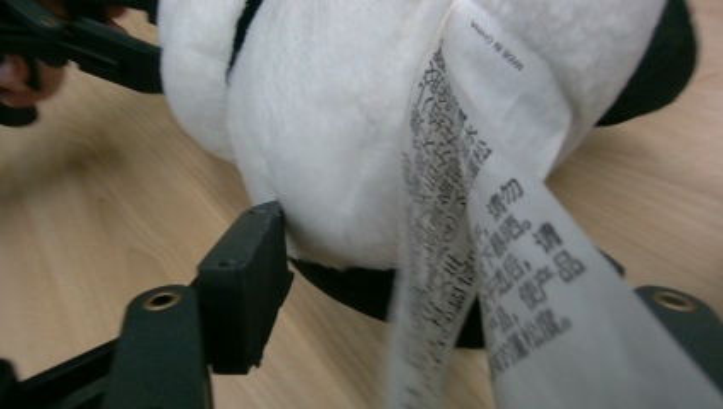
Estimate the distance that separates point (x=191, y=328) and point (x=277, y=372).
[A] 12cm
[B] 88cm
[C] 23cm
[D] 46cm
A
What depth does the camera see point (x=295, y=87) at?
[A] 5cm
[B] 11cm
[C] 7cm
B
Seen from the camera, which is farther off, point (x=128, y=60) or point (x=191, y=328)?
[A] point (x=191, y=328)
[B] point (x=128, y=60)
B
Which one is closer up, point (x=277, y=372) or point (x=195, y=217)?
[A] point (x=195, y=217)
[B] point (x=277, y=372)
B
